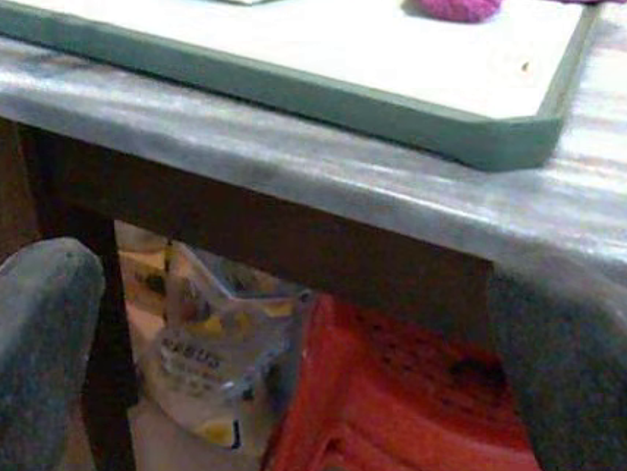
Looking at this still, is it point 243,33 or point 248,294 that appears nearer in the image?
point 243,33

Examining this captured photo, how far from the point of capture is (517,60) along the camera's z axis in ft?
0.971

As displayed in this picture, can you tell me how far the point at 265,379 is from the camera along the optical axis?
0.878 m

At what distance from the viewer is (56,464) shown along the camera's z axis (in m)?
0.078

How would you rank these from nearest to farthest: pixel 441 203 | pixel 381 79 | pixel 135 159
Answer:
pixel 441 203 → pixel 381 79 → pixel 135 159

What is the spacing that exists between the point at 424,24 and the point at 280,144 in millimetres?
140

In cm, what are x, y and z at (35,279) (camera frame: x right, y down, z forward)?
(-3.6, 0.6, 7.4)

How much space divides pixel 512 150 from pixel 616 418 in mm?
173

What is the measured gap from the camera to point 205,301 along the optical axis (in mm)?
785

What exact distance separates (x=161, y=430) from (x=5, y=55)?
73.5 centimetres

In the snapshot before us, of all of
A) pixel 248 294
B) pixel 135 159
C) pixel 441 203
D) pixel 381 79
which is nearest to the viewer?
pixel 441 203

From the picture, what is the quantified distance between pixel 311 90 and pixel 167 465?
77.8cm

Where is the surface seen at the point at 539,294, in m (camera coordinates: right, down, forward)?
(0.032, 0.008, 0.087)

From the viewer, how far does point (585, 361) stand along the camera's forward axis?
0.076 metres

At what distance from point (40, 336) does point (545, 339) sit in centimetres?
6.7

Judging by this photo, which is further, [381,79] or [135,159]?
[135,159]

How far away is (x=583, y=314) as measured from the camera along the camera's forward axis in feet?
0.256

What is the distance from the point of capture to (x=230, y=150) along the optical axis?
244mm

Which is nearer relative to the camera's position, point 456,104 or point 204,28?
point 456,104

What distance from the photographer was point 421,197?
21.9 cm

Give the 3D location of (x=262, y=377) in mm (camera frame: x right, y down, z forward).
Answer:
(-75, 209, 867)

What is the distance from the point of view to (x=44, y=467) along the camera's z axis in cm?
7.4
